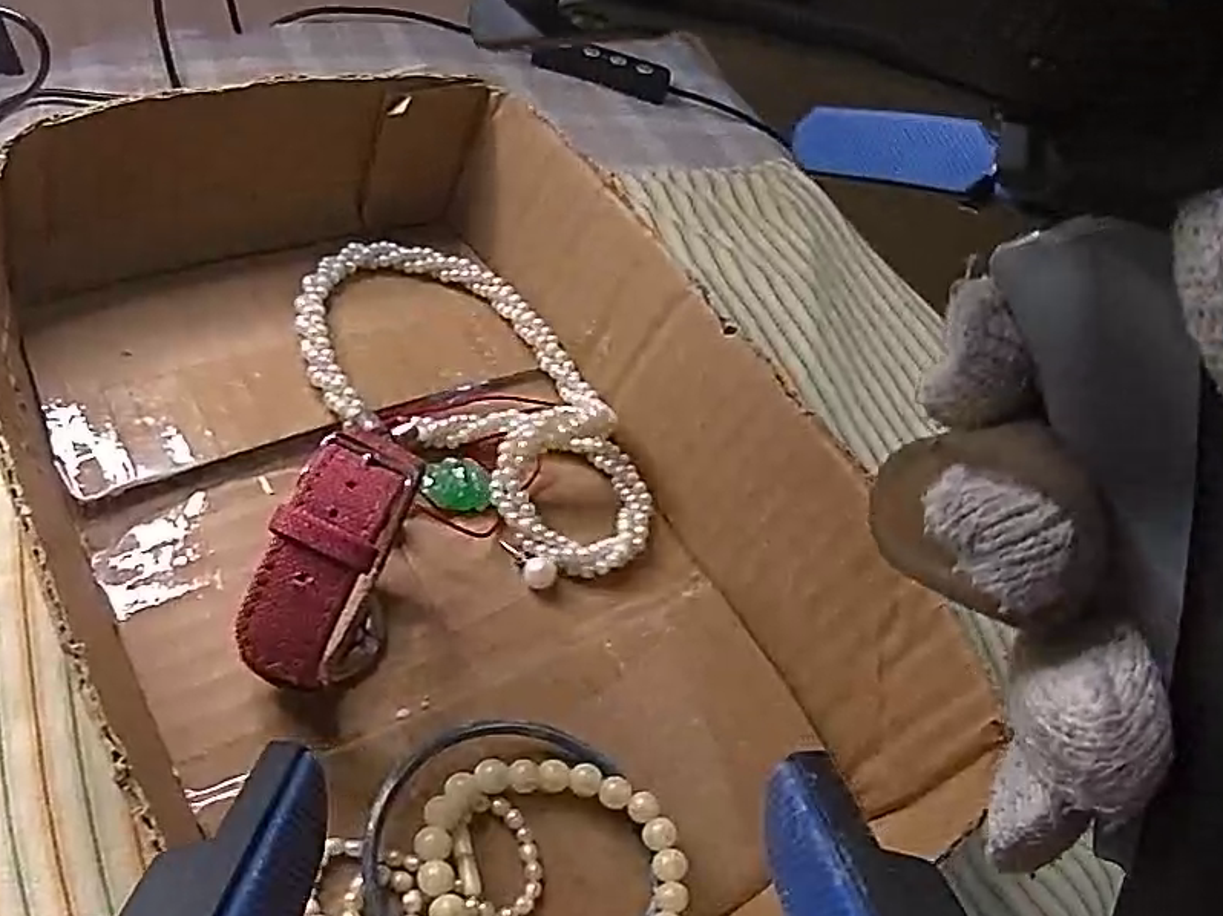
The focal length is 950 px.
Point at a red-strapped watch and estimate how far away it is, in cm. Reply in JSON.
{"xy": [308, 633], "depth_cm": 17.8}
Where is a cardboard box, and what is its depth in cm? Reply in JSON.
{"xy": [147, 239], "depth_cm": 26.0}
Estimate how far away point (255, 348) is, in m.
0.265
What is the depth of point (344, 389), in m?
0.255
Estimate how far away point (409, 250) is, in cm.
29.8
